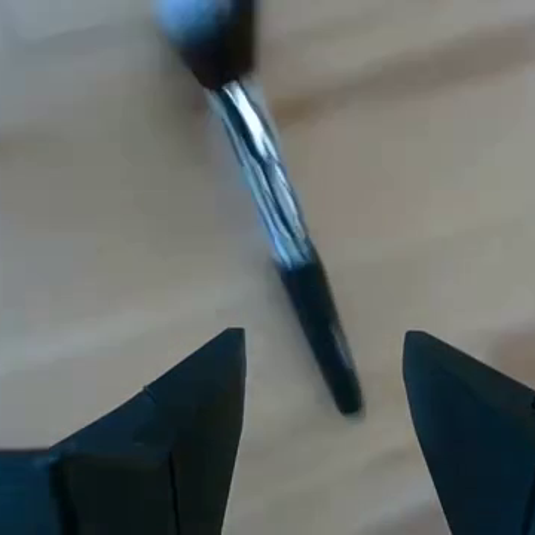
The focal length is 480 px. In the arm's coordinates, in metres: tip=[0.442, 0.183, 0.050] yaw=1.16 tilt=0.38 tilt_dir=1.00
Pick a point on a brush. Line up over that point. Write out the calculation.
Brush: at (274, 210)
Spot straight below the gripper: (290, 304)
Gap right in the picture ≈ -0.005 m
Gap up in the picture ≈ 0.028 m
Picture right, in the arm's axes = (cos(yaw), sin(yaw)) = (cos(1.16), sin(1.16)) = (0.399, 0.917)
Picture up, in the arm's axes = (-sin(yaw), cos(yaw)) = (-0.917, 0.399)
Move = gap right × picture right + gap up × picture up = -0.005 × (0.399, 0.917) + 0.028 × (-0.917, 0.399) = (-0.028, 0.007) m
New position = tip + move = (0.442, 0.183) + (-0.028, 0.007) = (0.414, 0.190) m
Length of the move = √((-0.028)² + 0.007²) = 0.029 m
Lined up already (within 0.02 m)? 0.029 ≥ 0.02, so no
